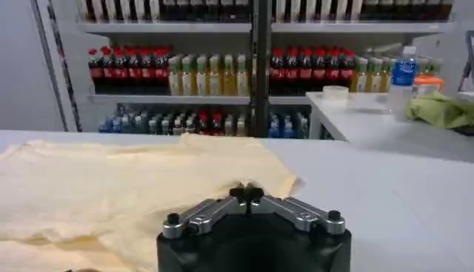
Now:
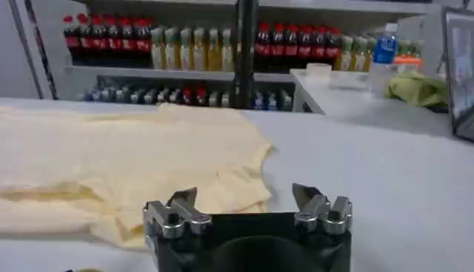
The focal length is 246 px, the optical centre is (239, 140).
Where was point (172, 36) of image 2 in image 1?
[189, 63]
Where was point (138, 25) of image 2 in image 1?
[157, 54]
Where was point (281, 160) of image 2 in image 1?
[306, 194]
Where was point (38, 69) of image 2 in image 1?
[63, 98]
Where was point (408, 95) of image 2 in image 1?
[433, 118]
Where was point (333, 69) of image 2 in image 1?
[350, 90]
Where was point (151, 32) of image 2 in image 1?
[169, 60]
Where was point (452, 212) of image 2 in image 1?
out of view
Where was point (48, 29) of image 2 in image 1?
[74, 61]
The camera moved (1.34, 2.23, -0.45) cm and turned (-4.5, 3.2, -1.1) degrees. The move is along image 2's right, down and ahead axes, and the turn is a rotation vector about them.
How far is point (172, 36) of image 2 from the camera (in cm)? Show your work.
Match in image 1: (189, 63)
Lens distortion: small
With the camera's turn undone = (189, 63) rotated by (4.5, -3.2, 1.1) degrees = (175, 39)
Shift in x = 175 - 172 = 3 px, too small to triangulate
Depth by eye ~ 123.3 cm
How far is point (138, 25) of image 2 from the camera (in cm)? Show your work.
Match in image 1: (157, 54)
Lens distortion: small
With the camera's turn undone = (157, 54) rotated by (4.5, -3.2, 1.1) degrees = (140, 28)
Shift in y = 28 - 25 = 3 px, too small to triangulate
Depth by eye ~ 121.3 cm
